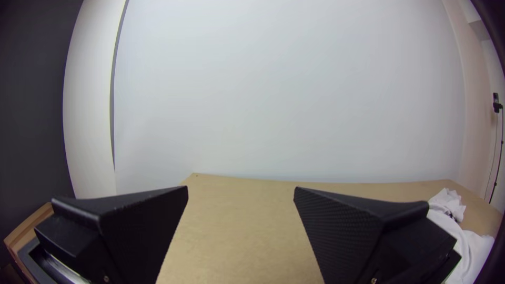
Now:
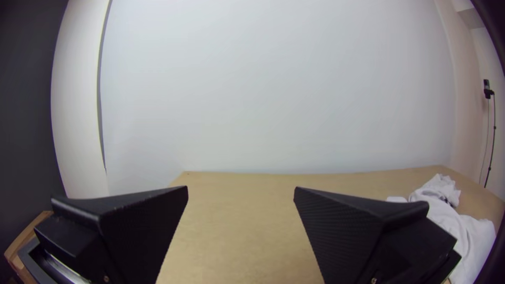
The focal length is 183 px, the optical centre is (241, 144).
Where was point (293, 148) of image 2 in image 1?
[304, 156]
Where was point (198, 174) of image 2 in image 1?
[207, 177]
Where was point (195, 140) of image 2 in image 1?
[206, 144]
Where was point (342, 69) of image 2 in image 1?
[355, 78]
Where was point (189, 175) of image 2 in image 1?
[198, 177]
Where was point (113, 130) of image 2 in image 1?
[124, 129]
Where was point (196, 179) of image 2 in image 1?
[205, 181]
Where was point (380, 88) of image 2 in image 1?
[391, 98]
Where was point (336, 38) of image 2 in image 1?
[349, 47]
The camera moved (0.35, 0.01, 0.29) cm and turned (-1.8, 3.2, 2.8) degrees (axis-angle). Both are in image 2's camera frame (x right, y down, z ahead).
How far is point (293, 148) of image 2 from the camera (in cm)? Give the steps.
Match in image 1: (304, 156)
Lens distortion: small
Corrected for the turn = (304, 156) rotated by (1.8, -3.2, -2.8) degrees = (293, 147)
Disparity in y = 147 - 148 = -1 px, too small to triangulate
Depth by eye: about 55.6 cm
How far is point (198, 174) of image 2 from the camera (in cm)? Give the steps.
Match in image 1: (207, 177)
Lens distortion: small
Corrected for the turn = (207, 177) rotated by (1.8, -3.2, -2.8) degrees = (198, 173)
Disparity in y = 173 - 174 = -1 px, too small to triangulate
Depth by eye: about 56.4 cm
